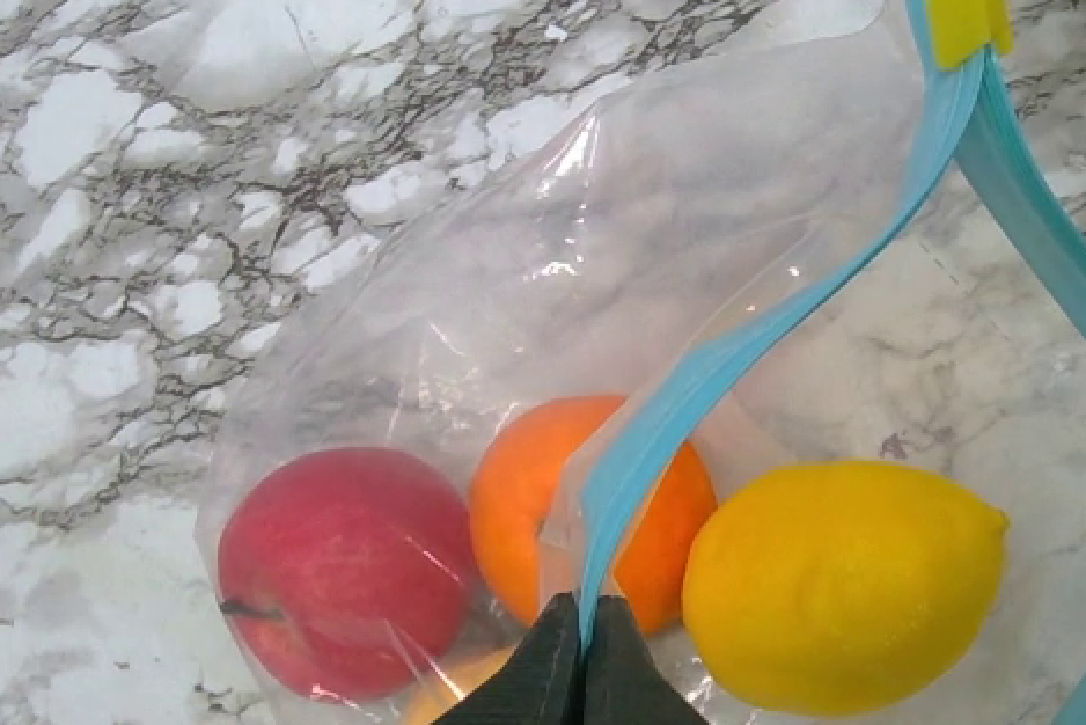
Exceeds 11 cm in width: the lemon located at 844,580? Write 1 for yes and 0 for no. 0
